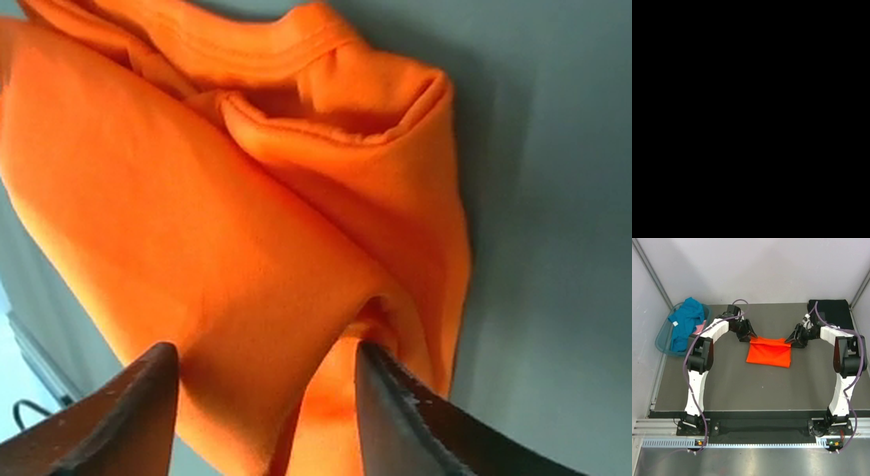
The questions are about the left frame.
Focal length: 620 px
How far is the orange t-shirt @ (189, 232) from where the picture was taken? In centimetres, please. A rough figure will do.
16 cm

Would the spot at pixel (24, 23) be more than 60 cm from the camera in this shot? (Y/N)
N

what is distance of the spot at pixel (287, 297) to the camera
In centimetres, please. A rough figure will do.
14 cm

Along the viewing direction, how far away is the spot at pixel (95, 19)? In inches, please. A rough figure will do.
9 in

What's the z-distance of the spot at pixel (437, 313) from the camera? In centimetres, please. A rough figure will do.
15 cm

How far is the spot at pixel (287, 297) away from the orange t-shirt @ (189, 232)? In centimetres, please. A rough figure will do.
4 cm

